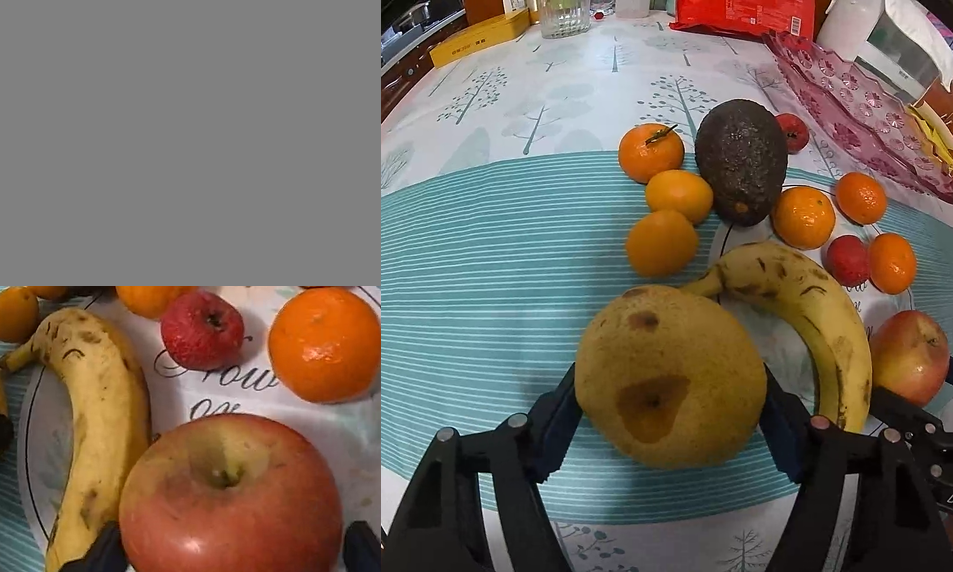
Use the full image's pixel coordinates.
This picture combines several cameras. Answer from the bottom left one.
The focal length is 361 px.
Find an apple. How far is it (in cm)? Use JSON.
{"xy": [231, 520], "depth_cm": 8.4}
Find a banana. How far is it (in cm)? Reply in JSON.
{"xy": [98, 425], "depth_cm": 12.7}
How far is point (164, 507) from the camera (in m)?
0.09
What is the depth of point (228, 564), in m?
0.08
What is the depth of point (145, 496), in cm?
9.2
